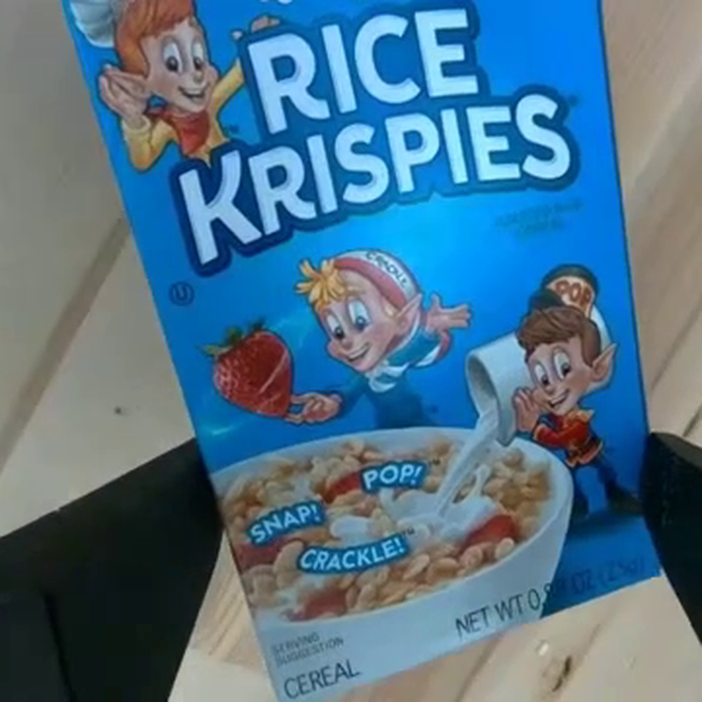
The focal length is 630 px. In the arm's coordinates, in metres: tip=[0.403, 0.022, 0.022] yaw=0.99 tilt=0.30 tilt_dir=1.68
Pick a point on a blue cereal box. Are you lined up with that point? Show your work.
Blue cereal box: at (359, 143)
Going straight down, the gripper lands at: (438, 461)
Error right in the picture: about -0.017 m
Error up in the picture: about 0.050 m
Picture right, in the arm's axes = (cos(yaw), sin(yaw)) = (cos(0.99), sin(0.99)) = (0.549, 0.836)
Picture up, in the arm's axes = (-sin(yaw), cos(yaw)) = (-0.836, 0.549)
Move = error right * picture right + error up * picture up = -0.017 * (0.549, 0.836) + 0.050 * (-0.836, 0.549) = (-0.051, 0.013) m
Target = tip + move = (0.403, 0.022) + (-0.051, 0.013) = (0.352, 0.035) m
Distance to move = sqrt((-0.051)^2 + 0.013^2) = 0.053 m
Lined up (within 0.02 m)? 0.053 >= 0.02, so no
